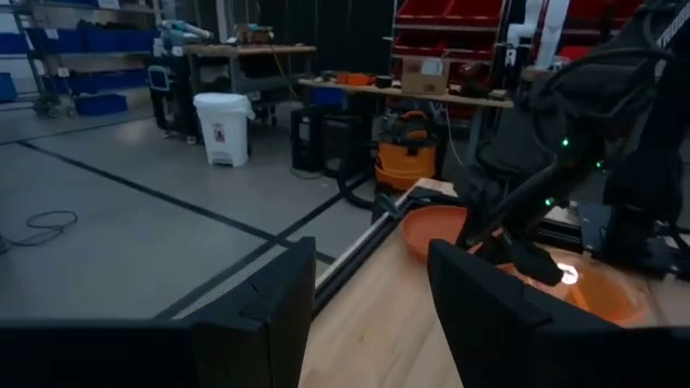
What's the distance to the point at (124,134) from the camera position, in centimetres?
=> 433.7 cm
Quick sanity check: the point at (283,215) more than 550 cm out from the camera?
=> nope
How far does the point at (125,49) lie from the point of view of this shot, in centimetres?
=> 493.6 cm
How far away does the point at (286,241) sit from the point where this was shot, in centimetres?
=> 230.7 cm
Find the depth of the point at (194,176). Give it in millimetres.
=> 3236 mm
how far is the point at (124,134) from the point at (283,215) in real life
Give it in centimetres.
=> 301.8 cm
